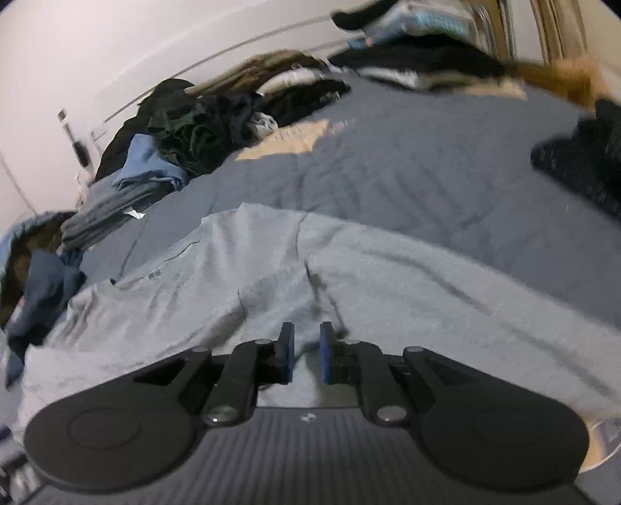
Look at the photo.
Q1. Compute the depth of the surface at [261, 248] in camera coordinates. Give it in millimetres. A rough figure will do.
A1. 288 millimeters

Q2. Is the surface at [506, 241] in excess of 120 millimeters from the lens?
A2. yes

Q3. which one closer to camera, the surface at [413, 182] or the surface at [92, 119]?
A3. the surface at [413, 182]

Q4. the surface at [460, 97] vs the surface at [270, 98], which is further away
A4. the surface at [270, 98]

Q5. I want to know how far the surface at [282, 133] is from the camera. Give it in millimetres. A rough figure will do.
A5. 622 millimeters

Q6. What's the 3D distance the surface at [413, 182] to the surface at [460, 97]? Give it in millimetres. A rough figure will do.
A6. 380 millimeters

